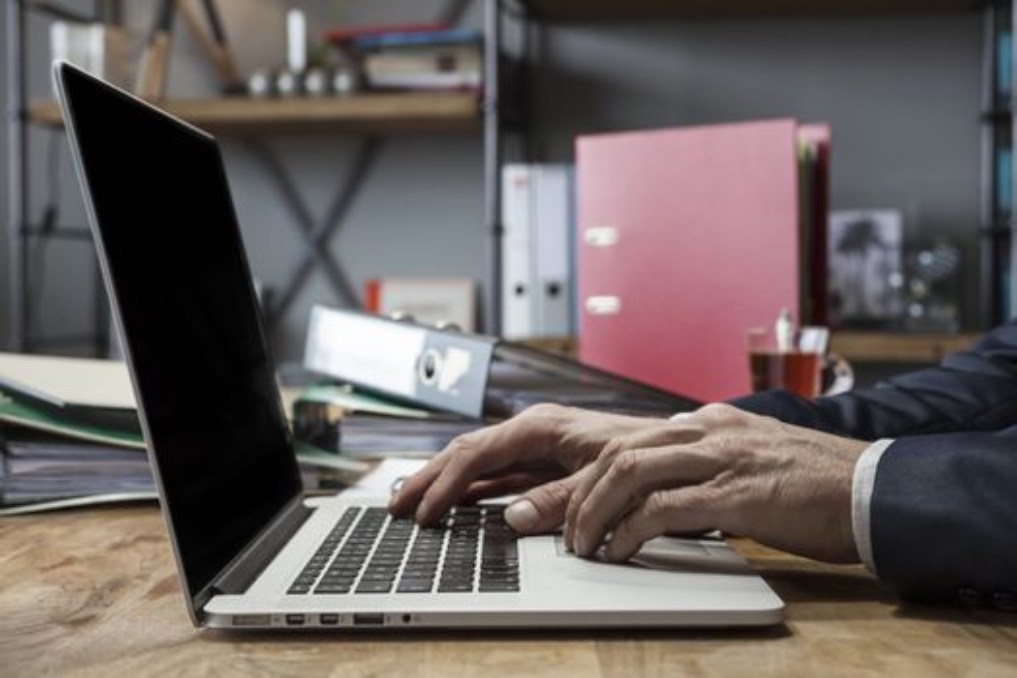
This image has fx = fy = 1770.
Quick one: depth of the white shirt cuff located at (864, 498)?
909 mm
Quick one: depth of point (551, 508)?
1013 mm
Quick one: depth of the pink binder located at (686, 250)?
1729 mm
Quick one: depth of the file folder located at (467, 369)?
1244 mm
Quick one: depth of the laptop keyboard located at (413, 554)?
948 mm
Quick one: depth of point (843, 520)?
917 mm
